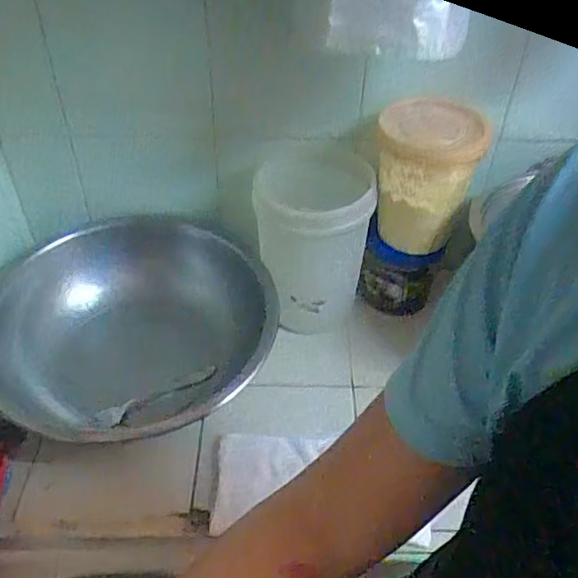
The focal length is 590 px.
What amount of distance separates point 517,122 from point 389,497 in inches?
23.68

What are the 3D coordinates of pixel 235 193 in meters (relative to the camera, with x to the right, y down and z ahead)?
(-0.081, -0.144, 0.893)

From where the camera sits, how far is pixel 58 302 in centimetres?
85.9

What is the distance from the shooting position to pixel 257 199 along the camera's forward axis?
0.874 m

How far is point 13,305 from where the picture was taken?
0.816m

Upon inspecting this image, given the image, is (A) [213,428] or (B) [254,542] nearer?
(B) [254,542]

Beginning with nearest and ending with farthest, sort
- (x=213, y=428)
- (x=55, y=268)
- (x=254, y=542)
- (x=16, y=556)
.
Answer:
(x=254, y=542) < (x=16, y=556) < (x=213, y=428) < (x=55, y=268)

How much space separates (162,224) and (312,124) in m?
0.279

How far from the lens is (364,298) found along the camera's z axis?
866 mm

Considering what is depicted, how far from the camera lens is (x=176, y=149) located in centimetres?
80.3

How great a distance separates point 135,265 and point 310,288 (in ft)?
0.888

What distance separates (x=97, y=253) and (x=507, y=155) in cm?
60.2

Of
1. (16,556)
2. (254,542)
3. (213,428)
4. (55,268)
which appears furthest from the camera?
(55,268)

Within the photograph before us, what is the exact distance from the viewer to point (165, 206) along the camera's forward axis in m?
0.956

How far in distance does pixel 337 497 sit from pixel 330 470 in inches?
0.74

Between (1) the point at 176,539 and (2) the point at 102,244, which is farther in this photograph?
(2) the point at 102,244

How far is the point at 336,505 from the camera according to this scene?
1.279 feet

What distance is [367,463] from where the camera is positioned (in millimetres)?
384

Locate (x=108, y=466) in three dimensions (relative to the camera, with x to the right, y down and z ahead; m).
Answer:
(-0.217, 0.213, 0.712)

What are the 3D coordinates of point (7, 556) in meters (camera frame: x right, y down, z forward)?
(-0.303, 0.287, 0.638)

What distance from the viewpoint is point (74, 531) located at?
66.4cm

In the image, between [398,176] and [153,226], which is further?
[153,226]

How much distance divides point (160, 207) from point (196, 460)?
43.6cm
